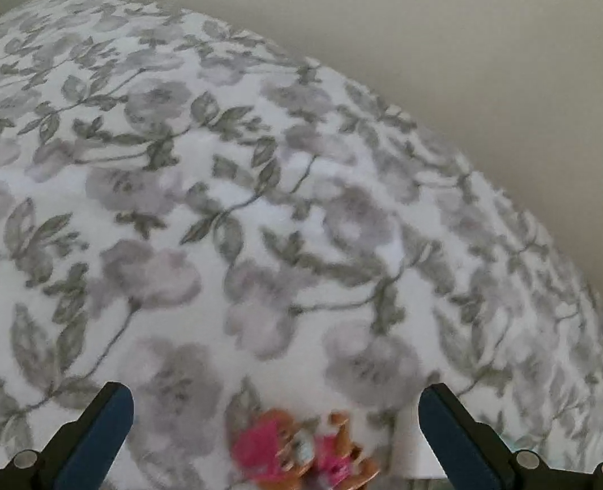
[INFO] measured distance the spot at (281, 38) to the flowered bedspread located at (161, 238) (mm): 351
[INFO] measured distance the spot at (426, 127) to the spot at (318, 470) (mm): 377
[INFO] measured distance the spot at (323, 339) to the spot at (312, 85) (mm): 280
[INFO] measured distance the spot at (525, 417) to the spot at (137, 430) (mm): 306
[INFO] the flowered bedspread located at (161, 238) depth estimate (mm): 223
